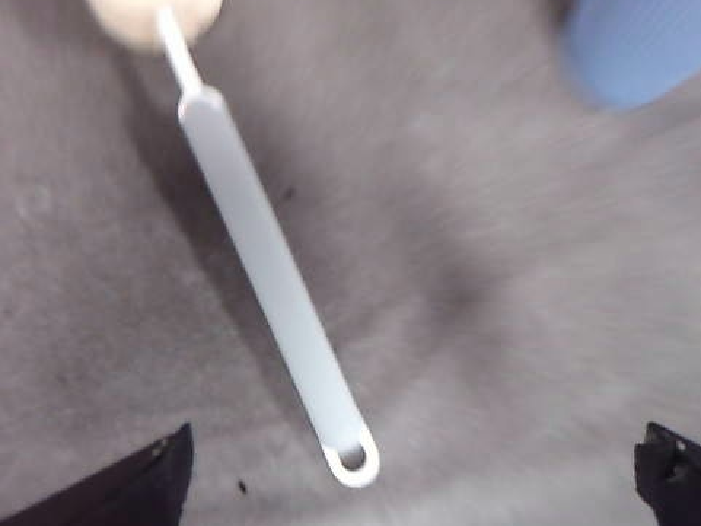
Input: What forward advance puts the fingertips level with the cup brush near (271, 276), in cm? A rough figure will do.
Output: 13 centimeters
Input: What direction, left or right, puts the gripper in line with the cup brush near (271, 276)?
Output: Left
